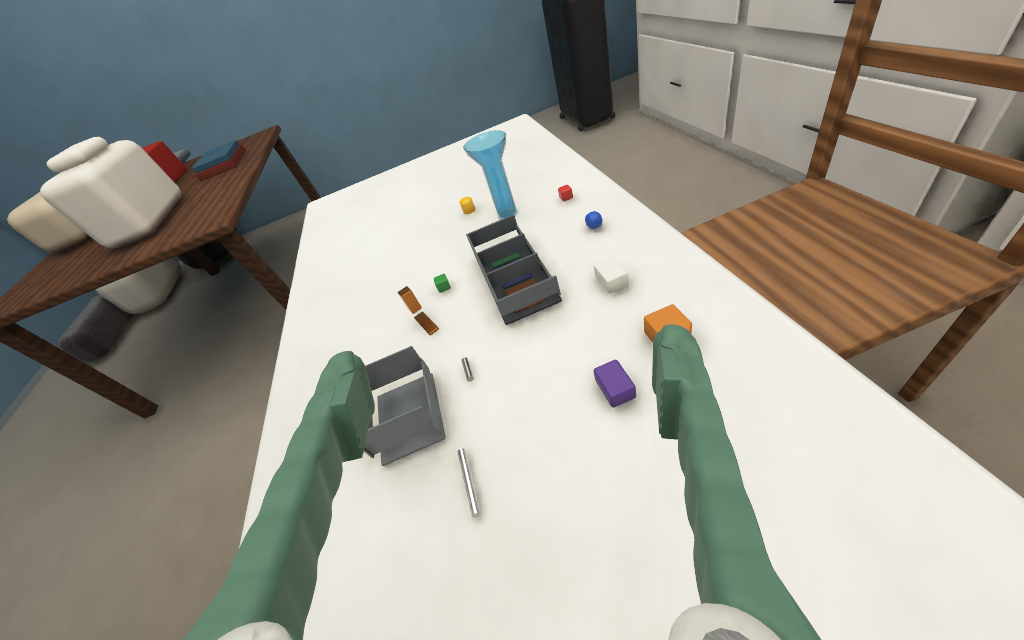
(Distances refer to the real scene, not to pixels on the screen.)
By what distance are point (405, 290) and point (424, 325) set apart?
0.248 feet

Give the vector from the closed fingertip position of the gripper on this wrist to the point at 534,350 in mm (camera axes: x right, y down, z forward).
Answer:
(38, 27, 459)

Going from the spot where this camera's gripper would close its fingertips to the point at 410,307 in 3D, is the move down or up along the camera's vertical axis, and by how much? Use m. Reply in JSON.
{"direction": "up", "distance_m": 0.046}

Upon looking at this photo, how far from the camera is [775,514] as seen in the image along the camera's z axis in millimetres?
400

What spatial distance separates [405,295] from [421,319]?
6.7cm

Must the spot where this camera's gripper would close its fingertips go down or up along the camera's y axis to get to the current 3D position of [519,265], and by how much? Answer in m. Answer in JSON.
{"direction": "up", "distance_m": 0.122}

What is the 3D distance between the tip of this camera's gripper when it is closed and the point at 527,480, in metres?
0.366

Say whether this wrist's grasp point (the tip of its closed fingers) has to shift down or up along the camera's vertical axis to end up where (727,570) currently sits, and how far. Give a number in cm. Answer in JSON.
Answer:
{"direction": "down", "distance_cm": 2.3}

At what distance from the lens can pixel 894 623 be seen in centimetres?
32.7

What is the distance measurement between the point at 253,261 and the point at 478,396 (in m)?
1.523

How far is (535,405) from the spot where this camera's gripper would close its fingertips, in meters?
0.403

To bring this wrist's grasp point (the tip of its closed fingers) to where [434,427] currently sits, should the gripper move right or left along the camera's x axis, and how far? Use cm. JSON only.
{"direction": "left", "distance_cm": 10.6}

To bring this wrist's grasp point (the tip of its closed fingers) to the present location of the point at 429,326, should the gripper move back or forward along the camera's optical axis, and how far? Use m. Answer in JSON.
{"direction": "forward", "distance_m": 0.560}

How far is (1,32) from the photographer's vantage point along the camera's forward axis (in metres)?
2.264

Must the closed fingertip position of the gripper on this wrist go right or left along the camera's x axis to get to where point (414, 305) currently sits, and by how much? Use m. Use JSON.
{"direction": "left", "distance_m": 0.181}

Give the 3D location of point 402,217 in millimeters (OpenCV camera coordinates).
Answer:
(-307, -287, 1089)

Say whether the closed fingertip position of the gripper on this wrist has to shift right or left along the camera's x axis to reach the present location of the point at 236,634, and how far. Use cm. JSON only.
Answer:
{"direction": "left", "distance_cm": 4.5}

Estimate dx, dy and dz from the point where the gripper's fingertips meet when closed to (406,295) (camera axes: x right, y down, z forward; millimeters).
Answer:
(-191, -67, 534)

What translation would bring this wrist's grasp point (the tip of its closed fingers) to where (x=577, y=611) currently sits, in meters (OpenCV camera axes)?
(0.067, 0.270, 0.214)

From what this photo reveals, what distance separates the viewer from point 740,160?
2119 mm
